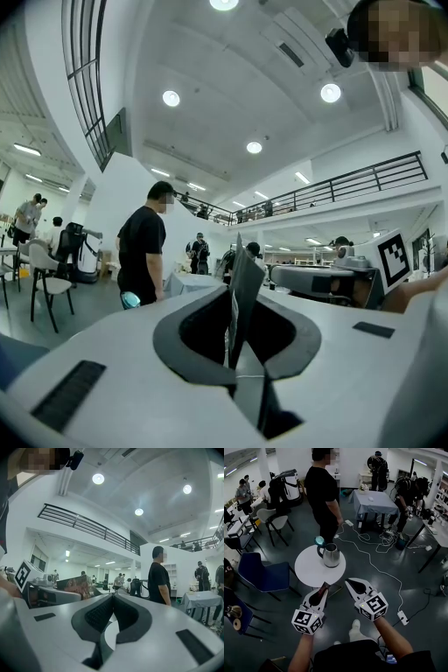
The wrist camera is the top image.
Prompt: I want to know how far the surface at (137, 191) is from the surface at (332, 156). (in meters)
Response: 7.28

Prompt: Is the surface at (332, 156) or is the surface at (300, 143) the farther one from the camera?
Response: surface at (300, 143)

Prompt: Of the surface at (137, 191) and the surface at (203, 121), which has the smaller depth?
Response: surface at (137, 191)

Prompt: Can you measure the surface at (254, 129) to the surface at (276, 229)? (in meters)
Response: 4.49

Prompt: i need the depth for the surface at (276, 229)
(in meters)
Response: 5.16

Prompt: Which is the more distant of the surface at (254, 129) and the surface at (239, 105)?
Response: surface at (254, 129)

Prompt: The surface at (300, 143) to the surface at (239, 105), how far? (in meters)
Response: 3.12

